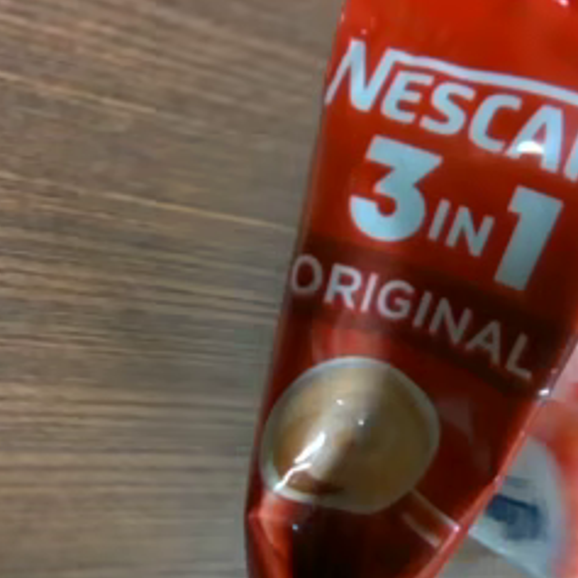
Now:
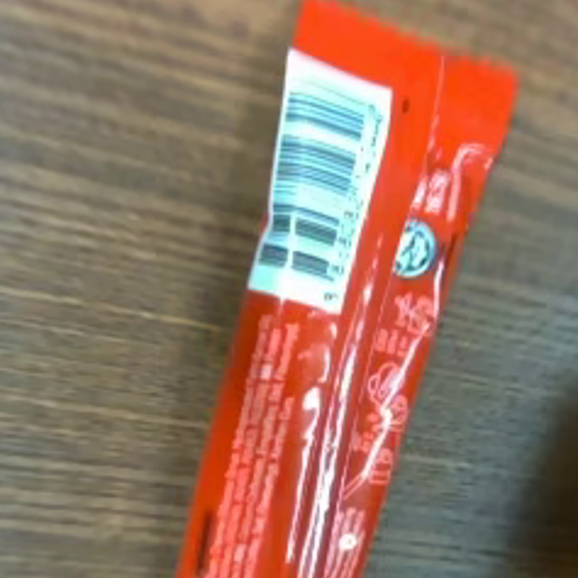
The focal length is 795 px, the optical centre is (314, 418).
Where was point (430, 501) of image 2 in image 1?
[231, 256]
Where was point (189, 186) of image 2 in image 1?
out of view
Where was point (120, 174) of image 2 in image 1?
out of view
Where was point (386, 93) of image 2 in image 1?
out of view
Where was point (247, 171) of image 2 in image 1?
out of view
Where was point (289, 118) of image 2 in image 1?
out of view
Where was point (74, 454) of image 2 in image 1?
out of view
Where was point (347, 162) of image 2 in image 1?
out of view
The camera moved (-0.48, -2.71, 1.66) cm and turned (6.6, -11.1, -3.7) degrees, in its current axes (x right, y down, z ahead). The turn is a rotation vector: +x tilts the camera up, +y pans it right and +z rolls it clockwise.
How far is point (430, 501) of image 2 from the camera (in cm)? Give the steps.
In image 1: (231, 256)
Lens distortion: small
Corrected for the turn = (231, 256) rotated by (-6.6, 11.1, 3.7) degrees = (393, 350)
Parallax in y = 350 - 501 = -151 px
Pixels from centre = 350 - 418 = -68 px
Depth = (focal length × move down - pixels from centre × move ahead) / parallax = (795 × (-2.71) - (-68) × 1.66) / (-151) = (-2154.45 - (-112.88)) / (-151) = -2041.57 / (-151) = 13.5 cm
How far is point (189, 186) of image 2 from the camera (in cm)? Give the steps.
In image 1: out of view, so can't triangulate
Estimated depth ≈ 11.2 cm
